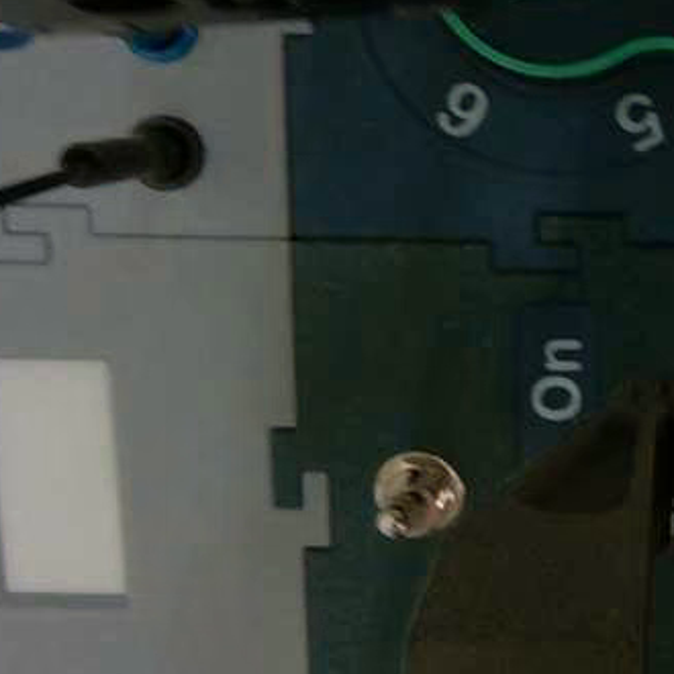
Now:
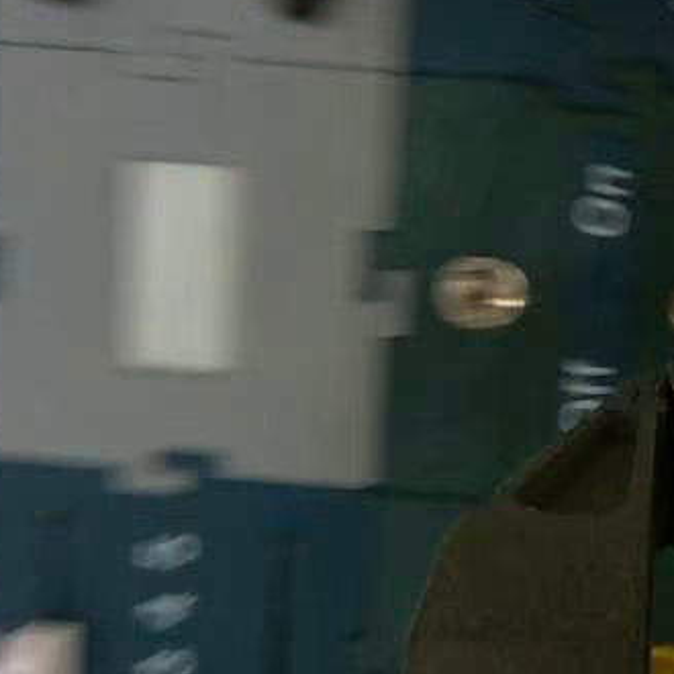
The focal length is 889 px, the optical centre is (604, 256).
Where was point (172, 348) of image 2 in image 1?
[44, 579]
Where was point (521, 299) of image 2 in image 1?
[461, 498]
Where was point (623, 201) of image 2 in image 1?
[576, 377]
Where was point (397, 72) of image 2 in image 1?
[292, 238]
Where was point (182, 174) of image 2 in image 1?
[36, 373]
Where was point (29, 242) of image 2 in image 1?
out of view
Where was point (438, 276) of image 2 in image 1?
[362, 479]
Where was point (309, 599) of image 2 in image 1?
out of view
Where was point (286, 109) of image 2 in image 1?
[159, 290]
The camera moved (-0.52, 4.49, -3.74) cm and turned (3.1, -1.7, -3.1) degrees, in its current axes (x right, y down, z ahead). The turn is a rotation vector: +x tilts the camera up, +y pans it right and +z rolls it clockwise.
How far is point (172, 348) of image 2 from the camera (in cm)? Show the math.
Match in image 1: (44, 579)
Lens distortion: too large to triangulate
Estimated depth ≈ 21.0 cm
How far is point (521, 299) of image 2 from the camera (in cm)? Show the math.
Match in image 1: (461, 498)
Lens distortion: small
With the camera's turn undone = (461, 498) rotated by (-3.1, 1.7, 3.1) degrees = (472, 542)
Parallax in y = 542 - 299 = 243 px
Pixels from centre = 542 - 256 = 286 px
Depth = (focal length × move down - pixels from centre × move ahead) / parallax = (889 × 4.49 - 286 × (-3.74)) / 243 = (3991.61 - (-1069.64)) / 243 = 5061.25 / 243 = 20.8 cm
